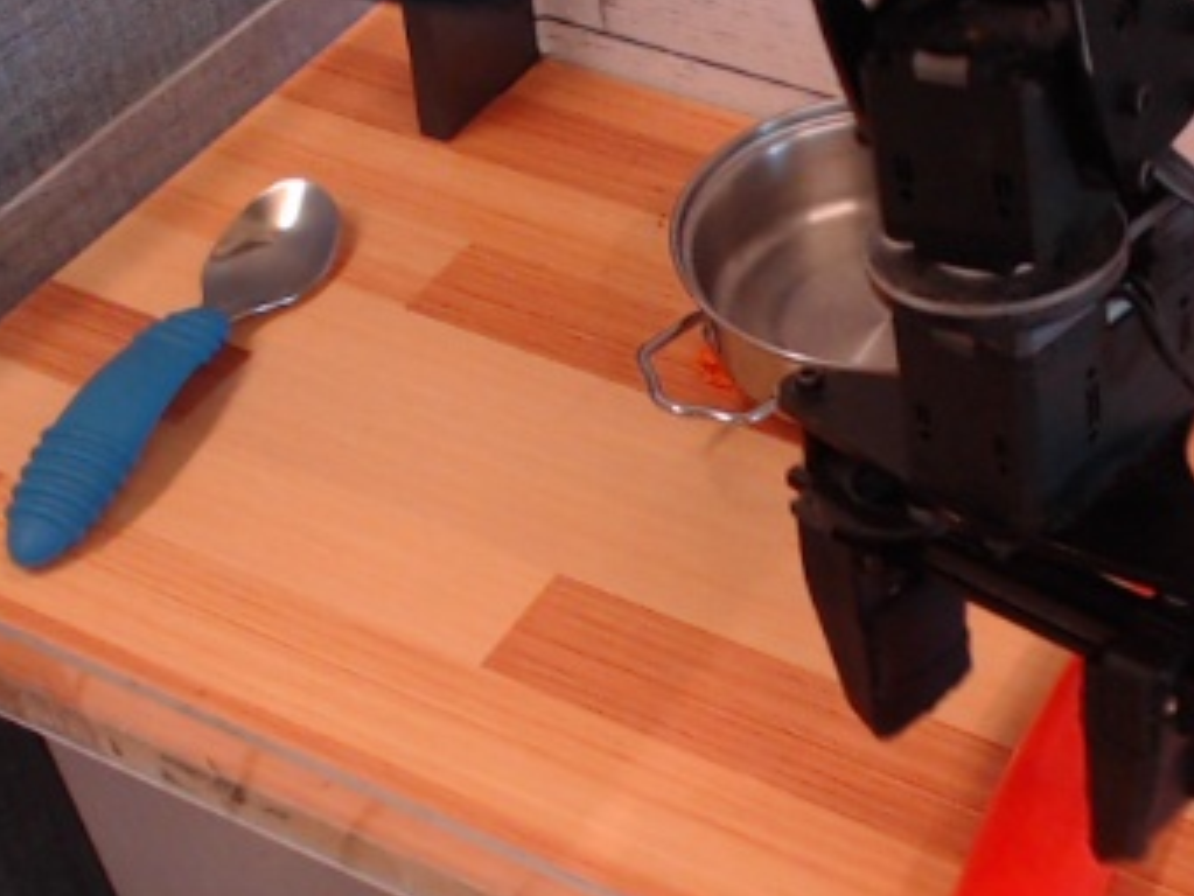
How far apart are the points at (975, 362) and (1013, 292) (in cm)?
1.9
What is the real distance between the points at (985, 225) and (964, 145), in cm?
1.3
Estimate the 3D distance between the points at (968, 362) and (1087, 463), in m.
0.029
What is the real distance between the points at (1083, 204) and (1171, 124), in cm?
1.8
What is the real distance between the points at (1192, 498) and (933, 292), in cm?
5.9
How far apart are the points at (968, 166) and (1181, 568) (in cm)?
7.0
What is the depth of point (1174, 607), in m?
0.333
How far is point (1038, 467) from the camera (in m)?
0.328
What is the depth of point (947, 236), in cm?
31.1
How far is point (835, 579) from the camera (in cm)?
37.5
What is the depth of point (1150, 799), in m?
0.346
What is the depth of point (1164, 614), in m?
0.332
